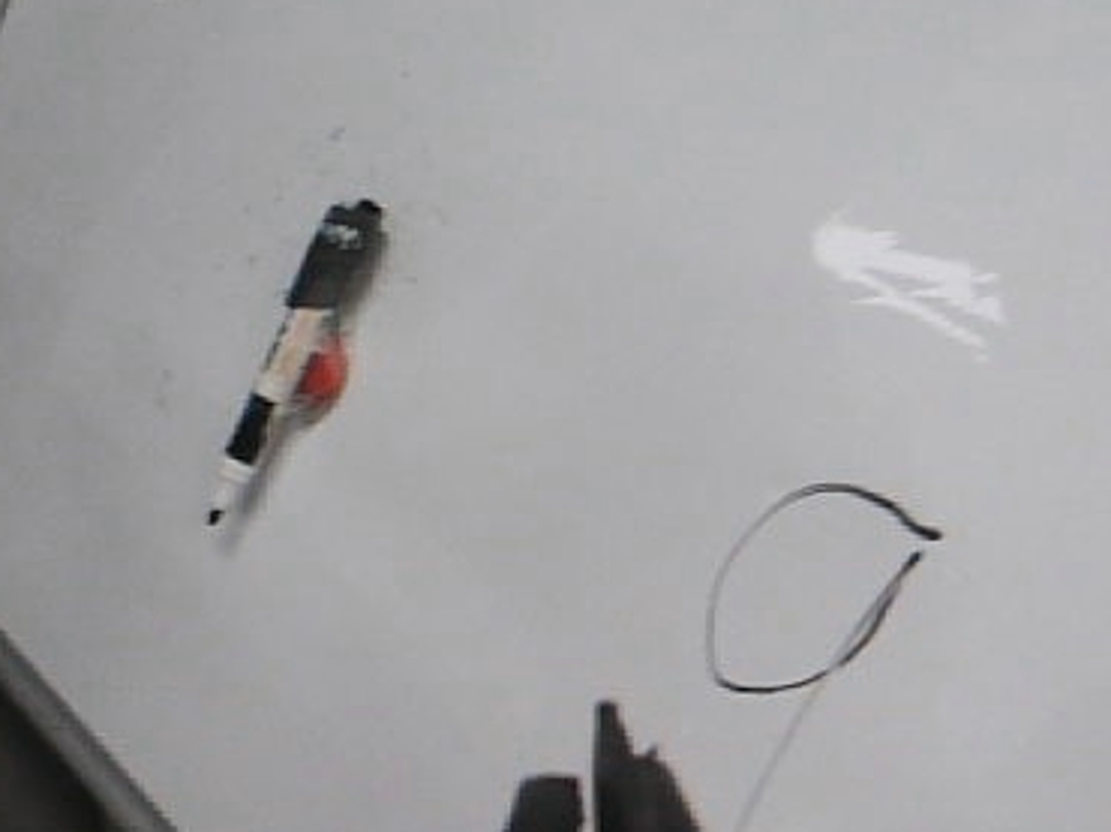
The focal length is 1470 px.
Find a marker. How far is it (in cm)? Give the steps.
Pixel: (349, 229)
Opposite edges: (208, 520), (363, 198)
Span in pixels = √((363 − 208)² + (520 − 198)²) = 357 px
True span ≈ 14.9 cm
Depth = focal length × true span / span in pixels = 1470 × 14.9 / 357 = 61.4 cm
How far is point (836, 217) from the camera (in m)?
0.45
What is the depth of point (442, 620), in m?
0.54
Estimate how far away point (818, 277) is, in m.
0.45
